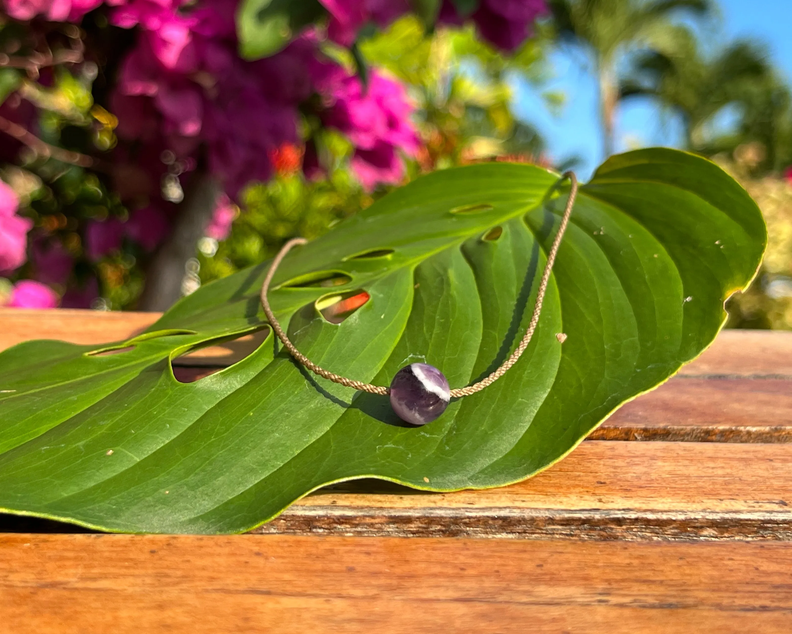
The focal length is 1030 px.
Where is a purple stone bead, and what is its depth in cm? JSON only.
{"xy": [419, 393], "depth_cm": 19.6}
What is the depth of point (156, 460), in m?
0.192
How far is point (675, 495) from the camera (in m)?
0.197
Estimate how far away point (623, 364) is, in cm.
20.8
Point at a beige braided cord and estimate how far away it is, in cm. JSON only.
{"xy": [459, 390], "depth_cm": 20.5}
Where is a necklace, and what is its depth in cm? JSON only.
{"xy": [423, 379], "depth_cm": 19.8}
